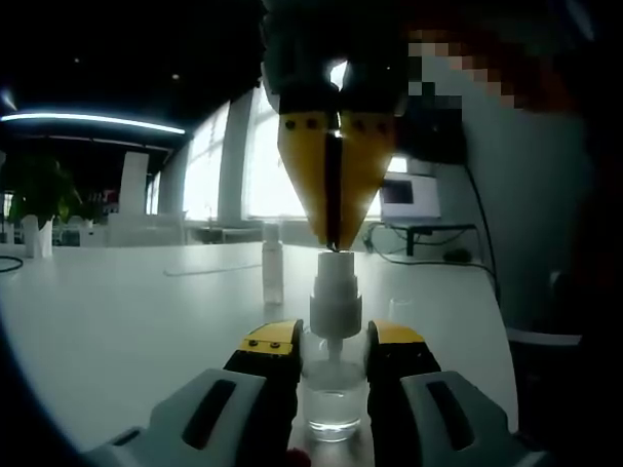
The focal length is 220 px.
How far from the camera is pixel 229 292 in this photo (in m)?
0.38

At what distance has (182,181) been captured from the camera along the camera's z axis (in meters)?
3.69

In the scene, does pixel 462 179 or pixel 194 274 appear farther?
pixel 462 179

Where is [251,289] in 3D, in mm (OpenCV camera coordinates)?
(-115, 108, 400)

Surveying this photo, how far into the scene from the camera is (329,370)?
80mm

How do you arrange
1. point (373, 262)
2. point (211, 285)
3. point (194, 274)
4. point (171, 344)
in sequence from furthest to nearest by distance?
point (373, 262)
point (194, 274)
point (211, 285)
point (171, 344)

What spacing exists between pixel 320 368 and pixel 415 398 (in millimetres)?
46

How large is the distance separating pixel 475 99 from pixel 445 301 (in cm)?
123.4

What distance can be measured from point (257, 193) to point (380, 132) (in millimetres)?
2251

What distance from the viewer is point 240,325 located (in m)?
0.24

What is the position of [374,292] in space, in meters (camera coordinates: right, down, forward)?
(0.116, 0.109, 0.385)

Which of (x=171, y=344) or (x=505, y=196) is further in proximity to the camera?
(x=505, y=196)

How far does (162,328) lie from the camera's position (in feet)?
0.65

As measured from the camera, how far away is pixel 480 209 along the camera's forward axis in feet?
2.84

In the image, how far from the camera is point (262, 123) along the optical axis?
7.155 ft

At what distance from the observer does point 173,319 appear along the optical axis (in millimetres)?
230

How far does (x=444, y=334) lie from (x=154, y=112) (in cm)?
408.2

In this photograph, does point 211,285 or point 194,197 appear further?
point 194,197

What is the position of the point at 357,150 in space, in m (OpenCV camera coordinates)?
(0.019, -0.034, 0.083)

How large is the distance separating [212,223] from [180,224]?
75.02 inches

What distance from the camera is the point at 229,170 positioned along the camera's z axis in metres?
2.59

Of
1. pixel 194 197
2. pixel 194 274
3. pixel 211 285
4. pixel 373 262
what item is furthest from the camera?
pixel 194 197

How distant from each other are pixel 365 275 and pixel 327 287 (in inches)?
17.95
